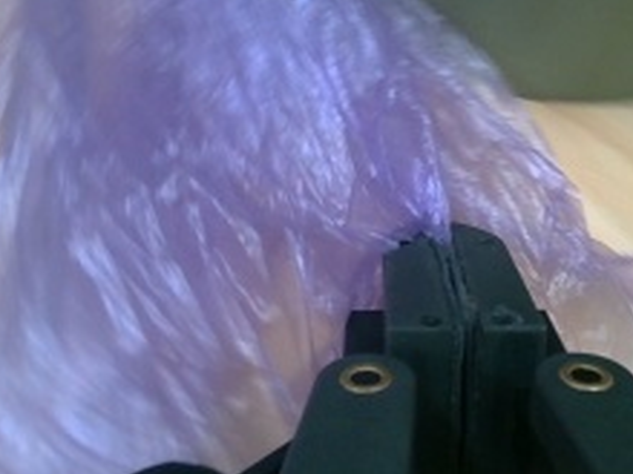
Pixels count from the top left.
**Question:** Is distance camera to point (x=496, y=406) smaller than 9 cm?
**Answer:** Yes.

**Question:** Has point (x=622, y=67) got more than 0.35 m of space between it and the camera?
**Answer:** No.

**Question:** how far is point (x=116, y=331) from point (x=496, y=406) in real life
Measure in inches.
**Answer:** 2 in.

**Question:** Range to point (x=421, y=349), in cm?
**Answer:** 7 cm.

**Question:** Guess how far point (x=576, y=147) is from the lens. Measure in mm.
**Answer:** 135 mm.

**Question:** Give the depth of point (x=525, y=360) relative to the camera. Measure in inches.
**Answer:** 3 in.

